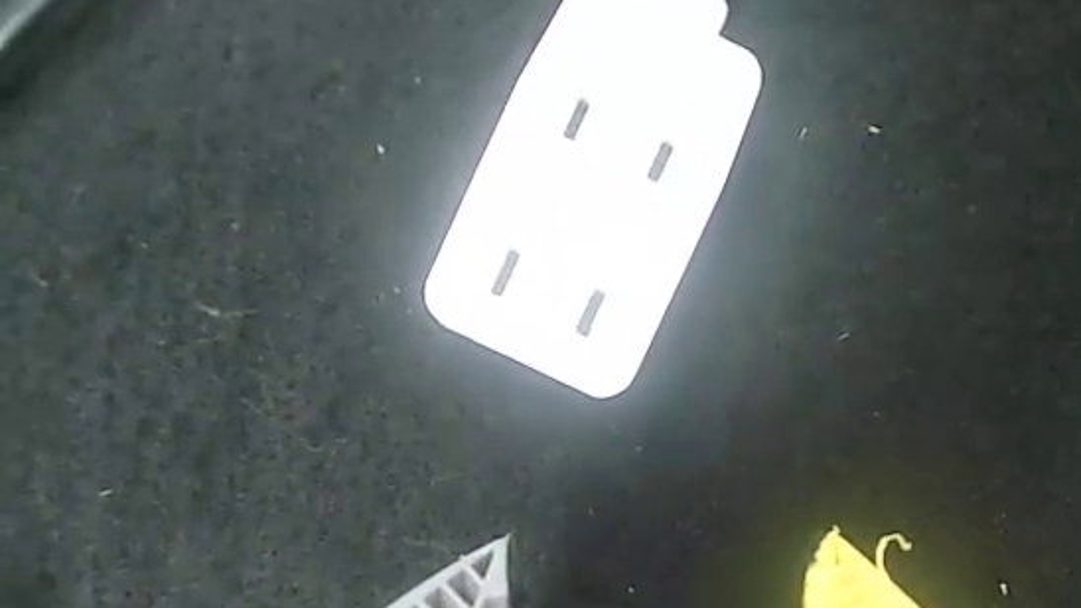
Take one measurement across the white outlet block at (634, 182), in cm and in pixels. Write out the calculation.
Physical size: about 2.9 cm
Endpoints: (500, 120), (709, 217)
Size in the image = sqrt((709 - 500)^2 + (217 - 120)^2) = 230 px
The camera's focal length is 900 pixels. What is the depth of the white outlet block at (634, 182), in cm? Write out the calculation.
Depth = focal length * physical size / size in the image = 900 * 2.9 / 230 = 11.3 cm
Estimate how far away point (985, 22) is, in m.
0.133
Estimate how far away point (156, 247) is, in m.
0.131
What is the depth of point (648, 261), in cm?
11.3
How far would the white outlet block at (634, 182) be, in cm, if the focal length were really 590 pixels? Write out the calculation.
Depth = focal length * physical size / size in the image = 590 * 2.9 / 230 = 7.4 cm
